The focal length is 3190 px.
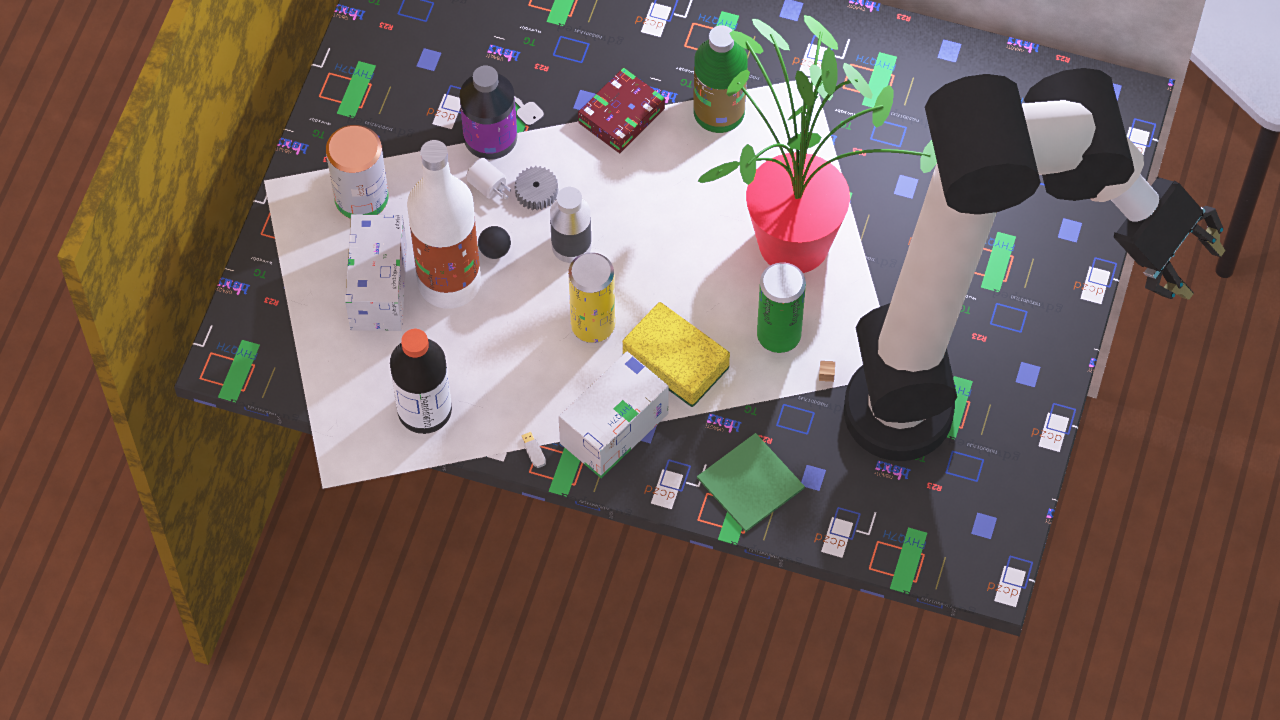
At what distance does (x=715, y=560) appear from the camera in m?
4.667

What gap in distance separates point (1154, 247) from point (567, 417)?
697 millimetres

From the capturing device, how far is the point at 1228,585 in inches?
182.90

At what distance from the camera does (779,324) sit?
12.213 ft

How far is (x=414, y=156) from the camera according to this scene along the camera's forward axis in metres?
3.918

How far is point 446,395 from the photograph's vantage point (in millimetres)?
3700

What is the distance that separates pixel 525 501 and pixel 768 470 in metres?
1.049

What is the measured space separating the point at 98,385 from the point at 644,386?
1382 millimetres

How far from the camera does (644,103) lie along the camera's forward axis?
3919 mm

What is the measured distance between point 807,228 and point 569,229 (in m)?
0.282

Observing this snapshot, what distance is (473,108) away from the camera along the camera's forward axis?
3.828m

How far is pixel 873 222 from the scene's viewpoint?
3874 millimetres

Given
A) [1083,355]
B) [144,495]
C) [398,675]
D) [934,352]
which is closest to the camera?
[934,352]

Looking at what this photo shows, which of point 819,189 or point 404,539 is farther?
point 404,539

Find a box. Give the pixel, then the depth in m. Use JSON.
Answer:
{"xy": [621, 110], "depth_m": 3.914}

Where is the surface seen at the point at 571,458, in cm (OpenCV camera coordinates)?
(-8.0, 11.5, 373.0)

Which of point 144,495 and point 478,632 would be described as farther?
point 478,632

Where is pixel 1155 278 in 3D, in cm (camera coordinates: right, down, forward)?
(56.6, -9.0, 350.9)
